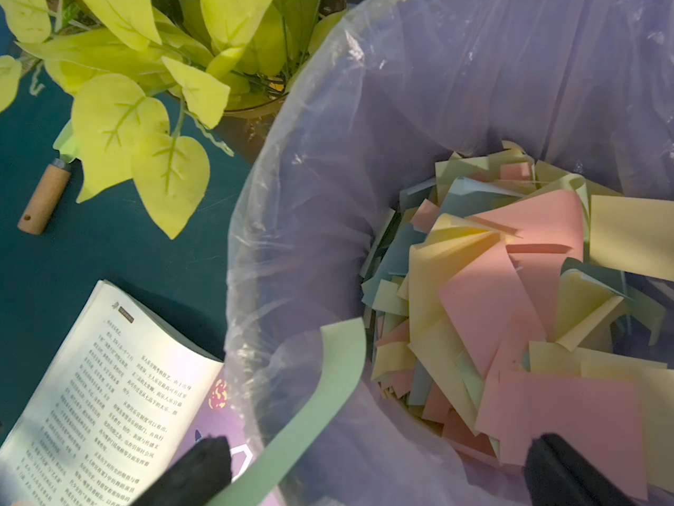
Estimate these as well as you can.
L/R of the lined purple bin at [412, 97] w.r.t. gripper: Right.
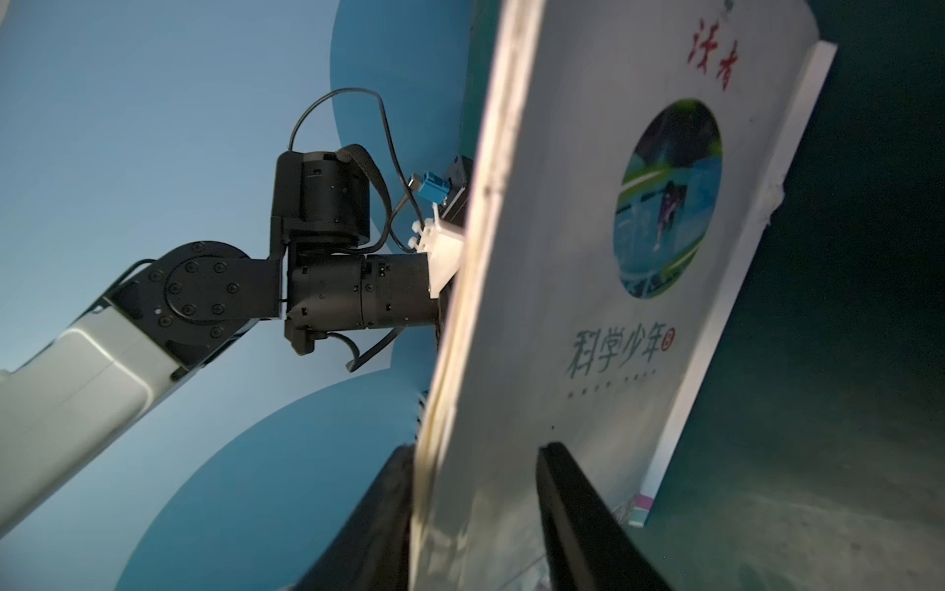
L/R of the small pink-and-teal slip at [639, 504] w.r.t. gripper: Right.
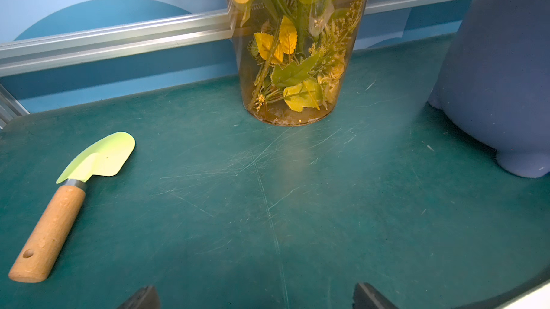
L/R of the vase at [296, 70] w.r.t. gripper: Right.
